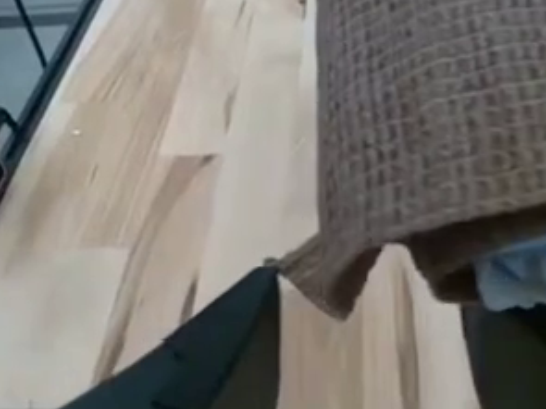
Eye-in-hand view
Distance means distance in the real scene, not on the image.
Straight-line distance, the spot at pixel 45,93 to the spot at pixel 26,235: 13.9cm.
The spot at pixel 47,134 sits 42.7cm from the camera.
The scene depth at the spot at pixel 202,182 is 37.4cm.
